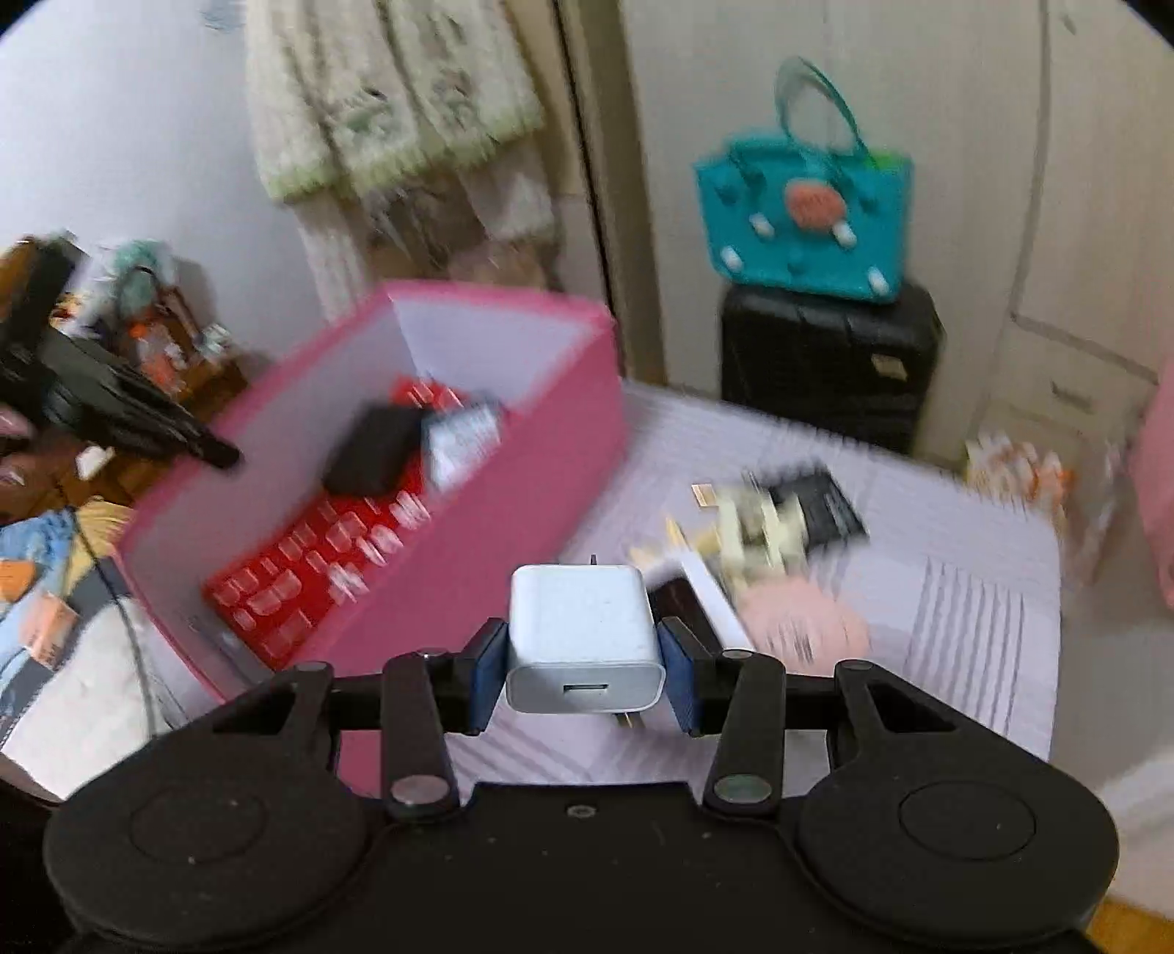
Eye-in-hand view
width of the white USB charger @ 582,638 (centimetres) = 3.6
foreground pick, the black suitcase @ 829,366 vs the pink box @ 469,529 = pink box
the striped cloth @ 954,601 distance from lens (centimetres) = 26.9
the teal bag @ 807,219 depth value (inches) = 25.0
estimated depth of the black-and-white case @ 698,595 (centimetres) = 26.6
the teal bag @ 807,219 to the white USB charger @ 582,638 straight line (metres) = 0.736
